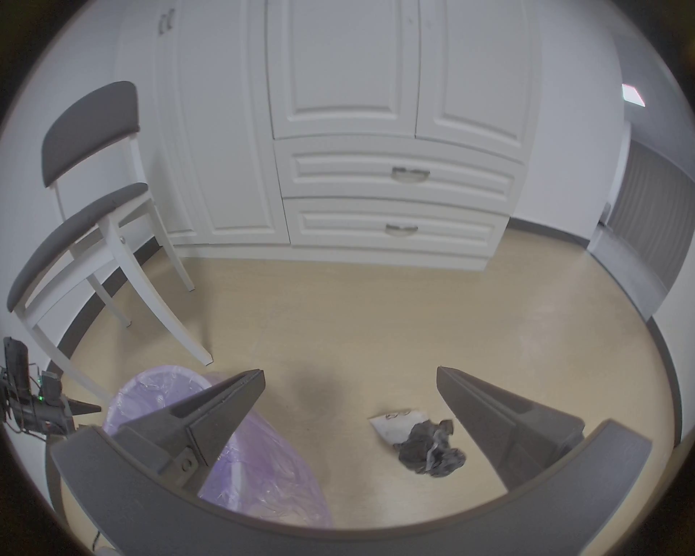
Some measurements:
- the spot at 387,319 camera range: 21.0 inches
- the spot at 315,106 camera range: 15.3 inches
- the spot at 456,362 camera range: 16.5 inches
